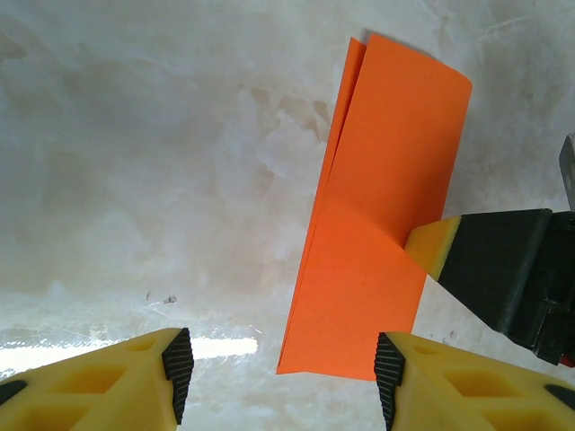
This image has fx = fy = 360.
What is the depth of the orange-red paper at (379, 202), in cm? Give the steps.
Real size ≈ 21.0 cm
Edges: (341, 375), (414, 50)
Size in the image = sqrt((414 - 341)^2 + (375 - 50)^2) = 333 px
Depth = focal length * real size / size in the image = 360 * 21.0 / 333 = 22.7 cm
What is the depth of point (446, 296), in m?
0.281
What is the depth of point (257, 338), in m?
0.186
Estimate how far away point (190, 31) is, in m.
0.145
